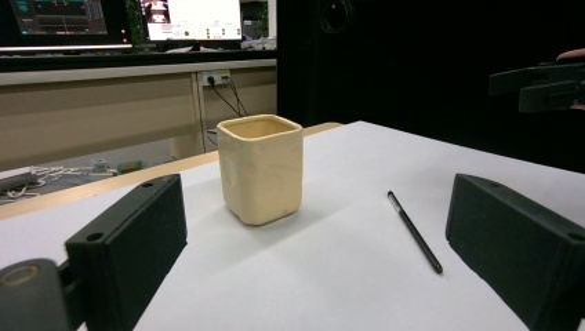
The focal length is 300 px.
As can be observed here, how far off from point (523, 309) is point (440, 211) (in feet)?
1.117

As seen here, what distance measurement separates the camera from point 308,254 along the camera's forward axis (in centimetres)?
30.6

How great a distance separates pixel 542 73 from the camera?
1.097ft

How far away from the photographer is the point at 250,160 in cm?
30.8

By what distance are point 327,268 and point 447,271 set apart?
115 mm

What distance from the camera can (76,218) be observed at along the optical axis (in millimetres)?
358

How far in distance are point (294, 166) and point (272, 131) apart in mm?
66

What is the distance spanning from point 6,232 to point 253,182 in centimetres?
28.3

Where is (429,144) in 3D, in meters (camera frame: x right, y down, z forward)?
(0.286, -0.045, 0.624)

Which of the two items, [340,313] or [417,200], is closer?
[340,313]

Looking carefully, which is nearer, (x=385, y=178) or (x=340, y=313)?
(x=340, y=313)

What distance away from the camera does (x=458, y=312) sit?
0.796 feet

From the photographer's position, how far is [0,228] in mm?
338

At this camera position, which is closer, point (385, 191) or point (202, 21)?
point (385, 191)

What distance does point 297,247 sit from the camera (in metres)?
0.317

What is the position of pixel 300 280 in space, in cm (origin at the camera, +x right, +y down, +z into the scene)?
(0.7, 10.5, 27.4)

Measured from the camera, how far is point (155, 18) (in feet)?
4.471
